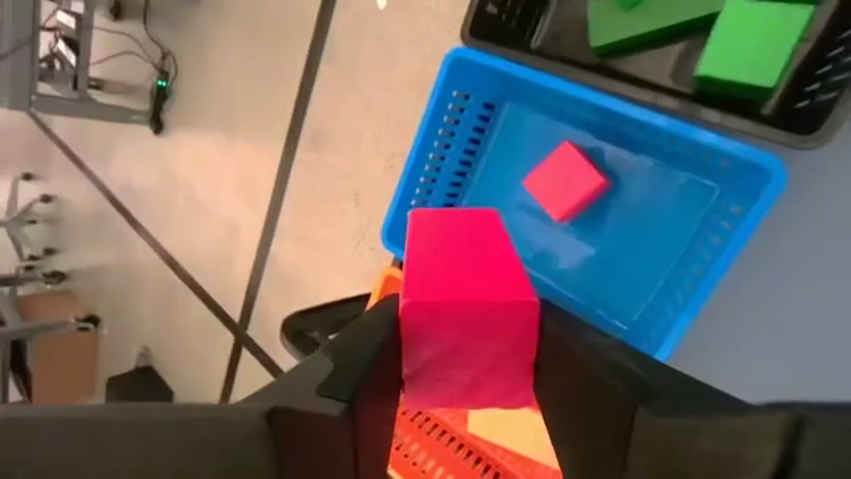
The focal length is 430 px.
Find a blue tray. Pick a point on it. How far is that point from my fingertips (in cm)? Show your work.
Where the fingertips would meet: at (469, 319), depth ≈ 11.0 cm
Blue tray: at (628, 265), depth ≈ 22.4 cm
Forward = object depth - fingertip depth = 22.4 - 11.0 = 11.4 cm
Right of the fingertips ≈ 9.4 cm
Down from the fingertips ≈ -0.8 cm
Distance = √(forward² + right² + down²) = √(11.4² + 9.4² + (-0.8)²) = 14.8 cm
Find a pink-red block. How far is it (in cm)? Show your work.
Pixel: (468, 306)
Edges: (400, 308), (539, 308)
Apparent size = 539 - 400 = 139 px
Actual size ≈ 2.9 cm
Distance = focal length · actual size / apparent size = 430 · 2.9 / 139 = 9.0 cm
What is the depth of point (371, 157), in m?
1.392
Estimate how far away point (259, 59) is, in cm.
164.2
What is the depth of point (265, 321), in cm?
181.5
